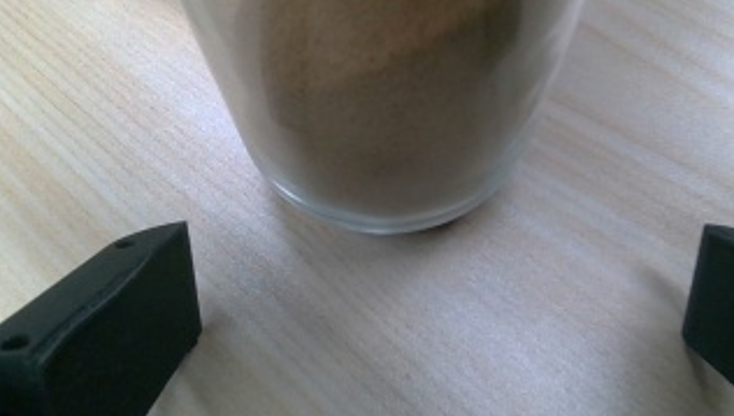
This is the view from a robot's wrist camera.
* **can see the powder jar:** Yep.
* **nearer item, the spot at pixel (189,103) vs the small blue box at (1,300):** Not visible.
